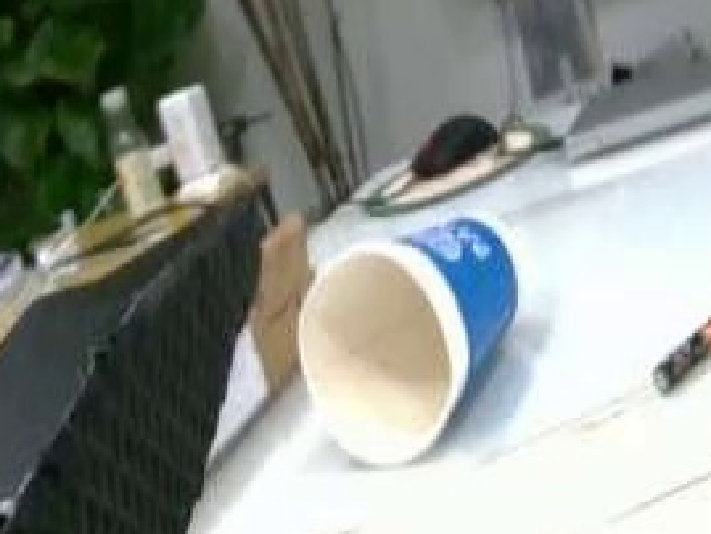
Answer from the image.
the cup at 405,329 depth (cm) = 44.6
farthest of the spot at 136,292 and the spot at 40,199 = spot at 40,199
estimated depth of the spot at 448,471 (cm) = 39.8
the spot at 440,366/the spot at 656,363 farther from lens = spot at 440,366
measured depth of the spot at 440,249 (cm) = 43.3
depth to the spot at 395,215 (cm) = 87.4
